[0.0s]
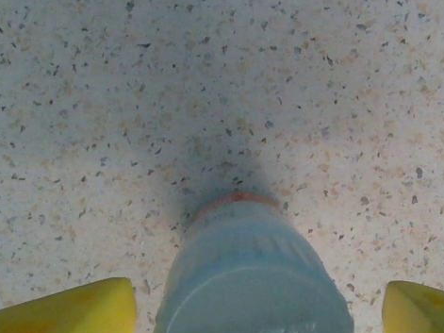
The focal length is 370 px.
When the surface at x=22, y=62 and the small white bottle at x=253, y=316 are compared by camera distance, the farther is the surface at x=22, y=62.
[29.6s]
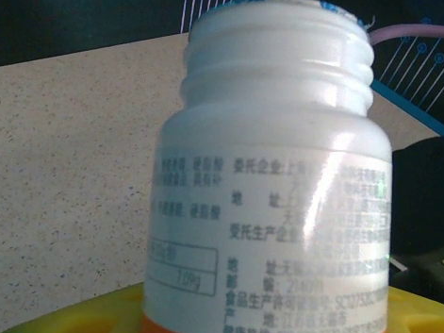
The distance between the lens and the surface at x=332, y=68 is 0.059 m.
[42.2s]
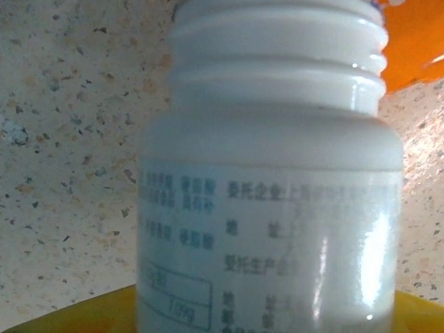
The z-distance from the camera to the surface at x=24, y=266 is 0.137 m.
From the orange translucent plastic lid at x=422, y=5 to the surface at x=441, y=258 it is 0.086 m.
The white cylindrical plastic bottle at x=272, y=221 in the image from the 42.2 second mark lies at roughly 0.048 m from the camera.
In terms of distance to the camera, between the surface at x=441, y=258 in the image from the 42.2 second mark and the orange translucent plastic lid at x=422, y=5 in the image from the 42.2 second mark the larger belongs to the surface at x=441, y=258 in the image from the 42.2 second mark.
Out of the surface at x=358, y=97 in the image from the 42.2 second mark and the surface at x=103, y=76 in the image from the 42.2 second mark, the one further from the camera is the surface at x=103, y=76 in the image from the 42.2 second mark.
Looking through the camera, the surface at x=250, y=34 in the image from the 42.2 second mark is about 0.051 m away.
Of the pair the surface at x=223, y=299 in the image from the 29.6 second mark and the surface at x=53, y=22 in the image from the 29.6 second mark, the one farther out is the surface at x=53, y=22 in the image from the 29.6 second mark.
